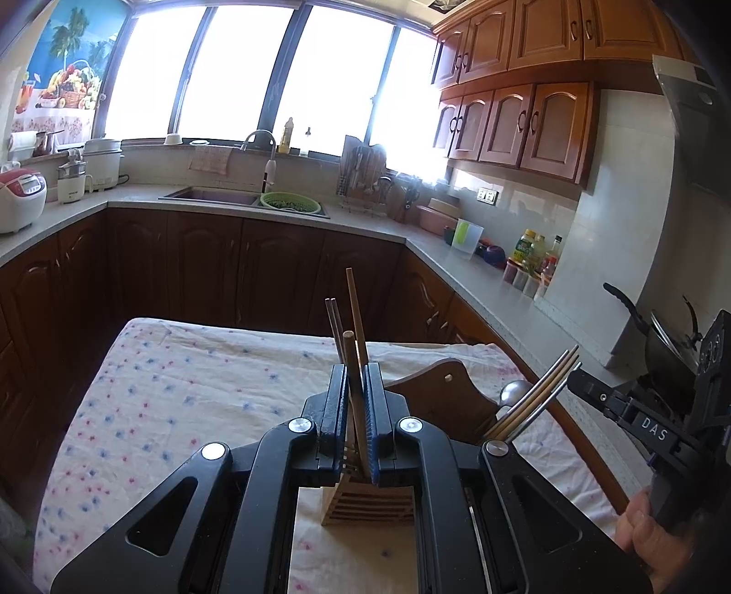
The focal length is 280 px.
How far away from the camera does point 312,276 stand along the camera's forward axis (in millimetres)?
1281

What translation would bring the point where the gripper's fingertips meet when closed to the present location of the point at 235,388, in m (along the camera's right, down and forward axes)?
(-0.161, 0.088, 0.226)

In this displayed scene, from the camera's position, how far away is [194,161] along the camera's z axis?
135.7 cm

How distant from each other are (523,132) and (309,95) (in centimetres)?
133.8

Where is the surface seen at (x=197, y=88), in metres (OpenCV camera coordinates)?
(-1.039, -1.423, 1.280)

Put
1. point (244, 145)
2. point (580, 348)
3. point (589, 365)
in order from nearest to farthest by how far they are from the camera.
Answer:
1. point (589, 365)
2. point (580, 348)
3. point (244, 145)

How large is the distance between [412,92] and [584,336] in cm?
184.8

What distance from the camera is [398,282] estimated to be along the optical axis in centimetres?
129.2

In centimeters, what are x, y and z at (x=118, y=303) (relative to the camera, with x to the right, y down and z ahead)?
(-123.1, 2.0, 111.2)

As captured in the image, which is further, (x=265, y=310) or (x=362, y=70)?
(x=362, y=70)

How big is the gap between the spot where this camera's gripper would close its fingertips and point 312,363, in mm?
322

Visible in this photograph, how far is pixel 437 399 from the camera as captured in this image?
21.7 cm

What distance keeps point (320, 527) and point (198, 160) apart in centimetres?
179.4

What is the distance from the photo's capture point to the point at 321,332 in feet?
4.710

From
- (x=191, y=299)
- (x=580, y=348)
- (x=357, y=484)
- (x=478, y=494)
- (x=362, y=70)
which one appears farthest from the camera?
(x=362, y=70)

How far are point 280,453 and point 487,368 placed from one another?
1.875ft

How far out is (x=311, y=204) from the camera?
136.9 centimetres

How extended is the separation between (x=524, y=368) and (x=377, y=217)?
1.220 meters

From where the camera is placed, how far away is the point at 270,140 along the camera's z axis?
1435 mm

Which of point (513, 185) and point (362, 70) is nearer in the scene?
point (513, 185)

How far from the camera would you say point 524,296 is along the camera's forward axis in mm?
936

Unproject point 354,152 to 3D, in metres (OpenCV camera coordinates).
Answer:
(0.015, -0.801, 1.386)

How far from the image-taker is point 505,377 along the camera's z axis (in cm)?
52.5

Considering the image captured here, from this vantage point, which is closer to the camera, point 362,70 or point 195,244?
point 195,244

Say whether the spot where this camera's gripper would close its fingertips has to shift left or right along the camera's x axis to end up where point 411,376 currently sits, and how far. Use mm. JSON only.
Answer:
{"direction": "right", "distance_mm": 47}

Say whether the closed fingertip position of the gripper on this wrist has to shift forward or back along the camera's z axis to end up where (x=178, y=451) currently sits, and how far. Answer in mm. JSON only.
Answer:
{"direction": "forward", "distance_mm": 110}

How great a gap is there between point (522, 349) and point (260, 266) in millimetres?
1065
